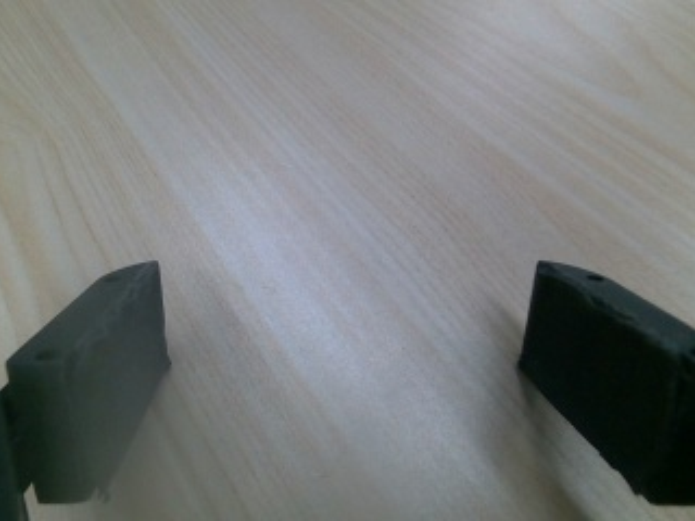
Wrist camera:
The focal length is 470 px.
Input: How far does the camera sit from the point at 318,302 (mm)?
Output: The distance between the lens and the point at 318,302 is 110 mm.
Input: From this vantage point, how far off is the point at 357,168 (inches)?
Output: The z-distance from the camera to the point at 357,168 is 5.2 in.
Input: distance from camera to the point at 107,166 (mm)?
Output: From the lens, the point at 107,166 is about 124 mm away.
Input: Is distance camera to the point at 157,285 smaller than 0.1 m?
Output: Yes.
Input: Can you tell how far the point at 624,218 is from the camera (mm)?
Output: The point at 624,218 lies at roughly 131 mm from the camera.
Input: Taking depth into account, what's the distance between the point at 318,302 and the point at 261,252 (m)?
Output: Measured point to point, the point at 318,302 and the point at 261,252 are 0.019 m apart.
